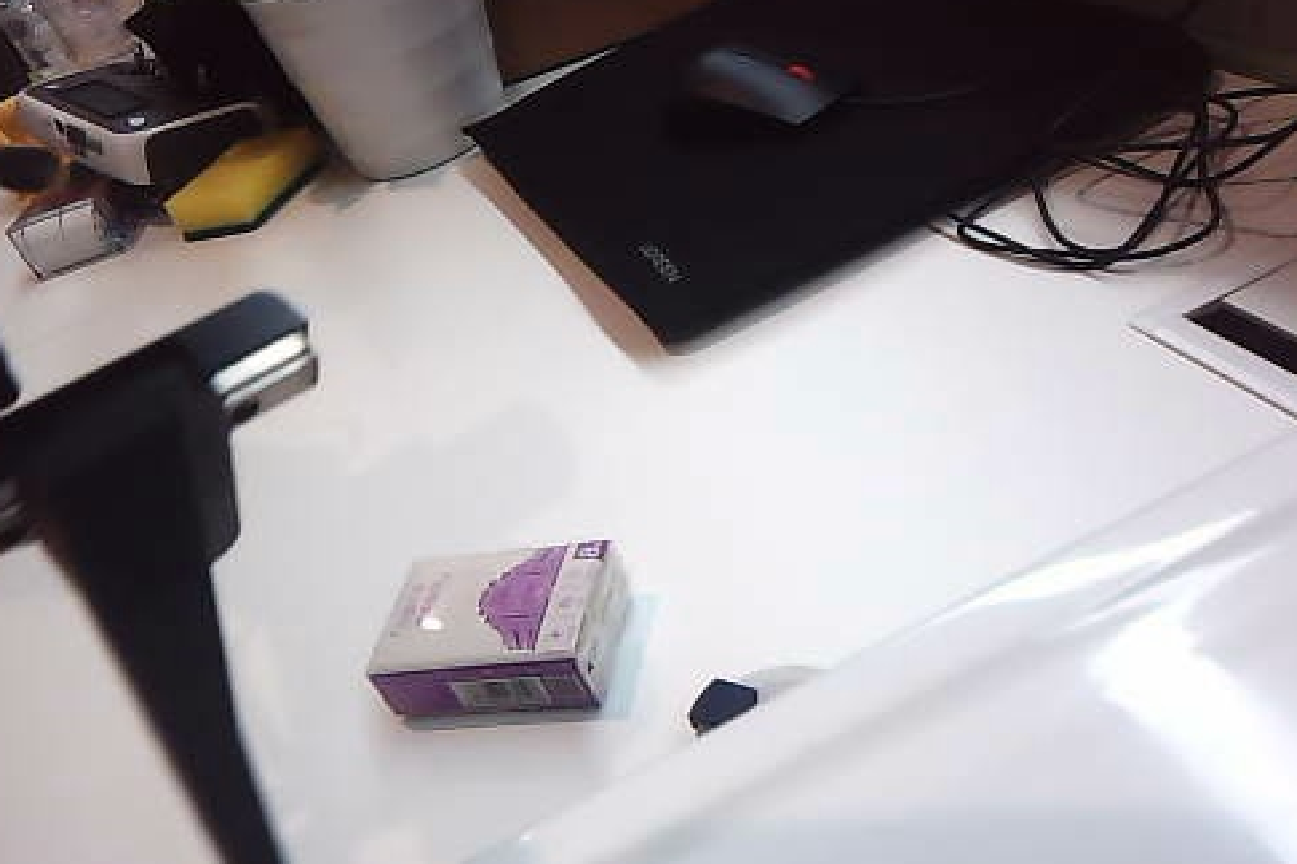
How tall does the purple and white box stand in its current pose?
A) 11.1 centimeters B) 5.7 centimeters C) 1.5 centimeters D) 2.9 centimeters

D

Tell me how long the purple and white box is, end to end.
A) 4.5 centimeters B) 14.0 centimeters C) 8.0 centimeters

C

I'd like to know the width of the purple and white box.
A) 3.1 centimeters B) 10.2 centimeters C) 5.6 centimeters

C

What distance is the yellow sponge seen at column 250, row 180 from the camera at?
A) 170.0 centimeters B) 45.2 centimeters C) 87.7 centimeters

C

